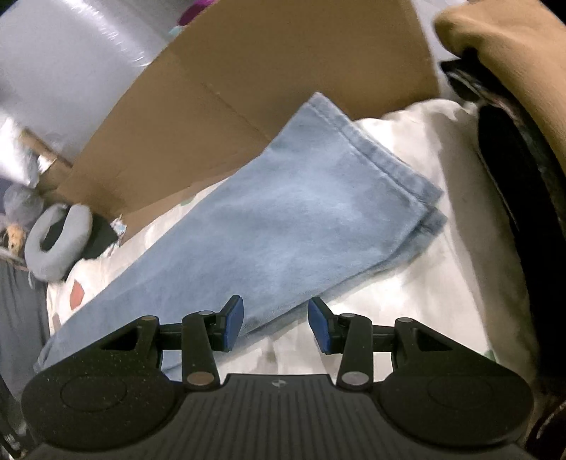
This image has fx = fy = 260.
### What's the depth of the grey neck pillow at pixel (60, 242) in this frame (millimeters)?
Roughly 511 mm.

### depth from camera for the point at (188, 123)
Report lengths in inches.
That's 12.2 in.

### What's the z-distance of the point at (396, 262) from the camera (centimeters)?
The camera is 17.6 cm from the point at (396, 262).

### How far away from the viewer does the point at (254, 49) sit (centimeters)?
20.8 cm, roughly.

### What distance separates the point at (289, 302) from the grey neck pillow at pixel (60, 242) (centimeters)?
That's roughly 66.4 cm.

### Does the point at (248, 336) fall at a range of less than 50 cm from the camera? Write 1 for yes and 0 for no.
1

